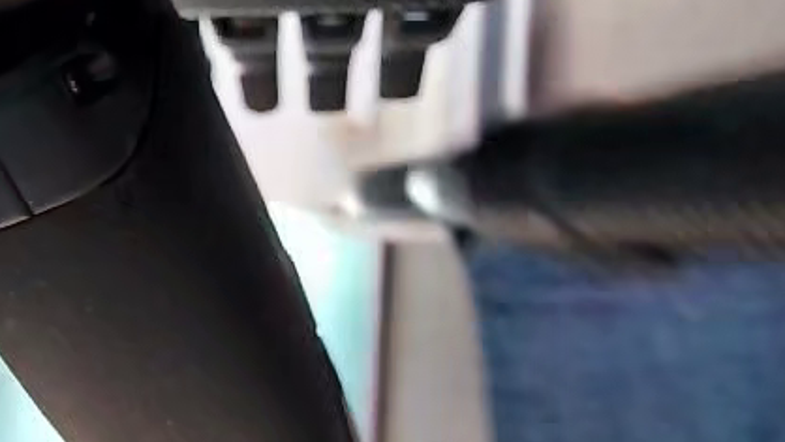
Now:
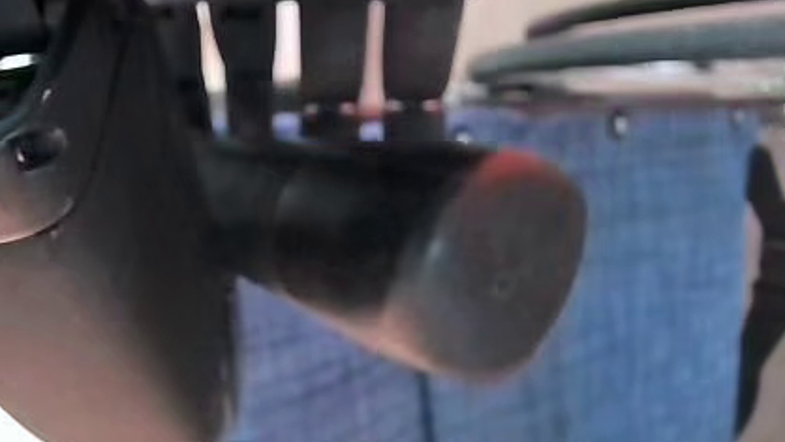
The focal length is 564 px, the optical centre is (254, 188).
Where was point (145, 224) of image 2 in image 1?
on the gripper
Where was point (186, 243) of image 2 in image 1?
on the gripper
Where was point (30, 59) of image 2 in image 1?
moved
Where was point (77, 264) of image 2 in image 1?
on the gripper
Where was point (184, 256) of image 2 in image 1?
on the gripper
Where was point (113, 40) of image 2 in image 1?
on the gripper
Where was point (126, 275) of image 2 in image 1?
on the gripper
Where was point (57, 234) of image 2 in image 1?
on the gripper
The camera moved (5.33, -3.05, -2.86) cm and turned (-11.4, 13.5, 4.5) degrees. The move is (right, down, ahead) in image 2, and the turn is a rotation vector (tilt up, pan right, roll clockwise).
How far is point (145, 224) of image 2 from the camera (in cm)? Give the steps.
In image 1: it moves with the camera, so can't triangulate
Depth by eye ≈ 7.1 cm
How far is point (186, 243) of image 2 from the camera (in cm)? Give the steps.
In image 1: it moves with the camera, so can't triangulate
Depth by eye ≈ 7.8 cm
